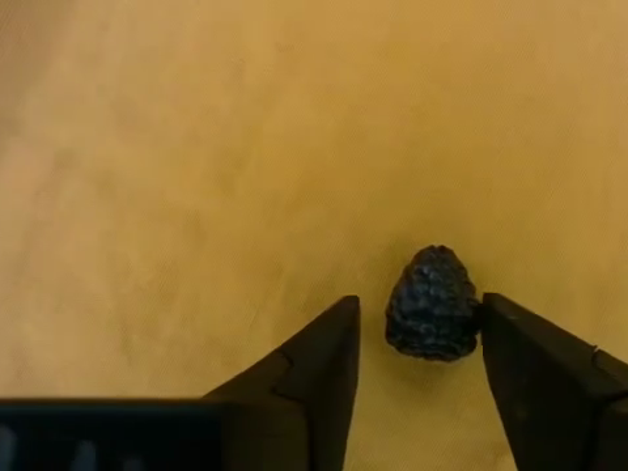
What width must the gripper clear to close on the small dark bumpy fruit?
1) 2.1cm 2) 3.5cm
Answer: 1)
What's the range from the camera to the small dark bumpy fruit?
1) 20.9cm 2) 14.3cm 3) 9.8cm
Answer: 3)
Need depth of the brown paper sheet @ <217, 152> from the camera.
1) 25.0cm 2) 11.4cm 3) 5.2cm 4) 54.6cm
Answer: 2)
